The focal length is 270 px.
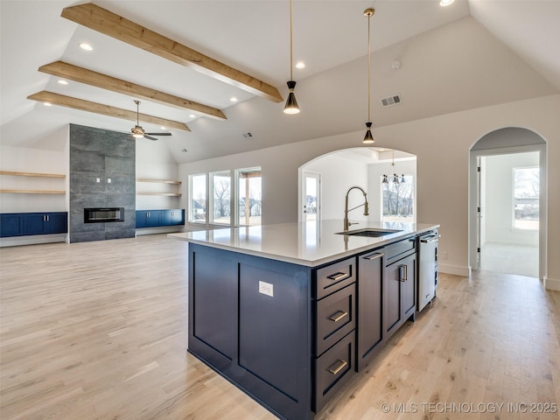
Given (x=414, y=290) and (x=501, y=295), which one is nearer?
(x=414, y=290)

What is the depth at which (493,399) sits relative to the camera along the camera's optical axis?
167 cm

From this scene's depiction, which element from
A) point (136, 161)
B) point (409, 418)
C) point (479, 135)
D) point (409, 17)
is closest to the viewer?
point (409, 418)

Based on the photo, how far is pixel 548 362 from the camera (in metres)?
2.04

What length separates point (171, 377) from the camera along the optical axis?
6.18 ft

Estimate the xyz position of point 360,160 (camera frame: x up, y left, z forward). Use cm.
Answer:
(174, -285, 955)

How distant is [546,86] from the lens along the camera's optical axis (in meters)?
3.58

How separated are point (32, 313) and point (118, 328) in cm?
116

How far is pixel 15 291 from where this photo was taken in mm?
3619

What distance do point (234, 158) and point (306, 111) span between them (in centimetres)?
337

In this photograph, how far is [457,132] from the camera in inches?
173

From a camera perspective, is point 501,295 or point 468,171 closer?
point 501,295

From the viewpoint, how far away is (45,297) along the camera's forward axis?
3393 millimetres

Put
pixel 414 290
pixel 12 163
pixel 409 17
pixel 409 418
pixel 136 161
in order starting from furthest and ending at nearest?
pixel 136 161
pixel 12 163
pixel 409 17
pixel 414 290
pixel 409 418

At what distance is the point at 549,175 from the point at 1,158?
11.3m

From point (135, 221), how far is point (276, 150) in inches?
207

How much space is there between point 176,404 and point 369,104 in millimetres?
4871

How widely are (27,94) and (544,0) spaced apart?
7.52 metres

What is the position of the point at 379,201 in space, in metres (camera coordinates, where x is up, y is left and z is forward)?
(0.31, -3.66, 10.00)

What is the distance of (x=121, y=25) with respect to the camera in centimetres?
321

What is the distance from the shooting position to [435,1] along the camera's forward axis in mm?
2934

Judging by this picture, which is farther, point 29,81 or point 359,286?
point 29,81

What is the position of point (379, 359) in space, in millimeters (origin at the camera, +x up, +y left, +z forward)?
(-1154, -768, 2102)
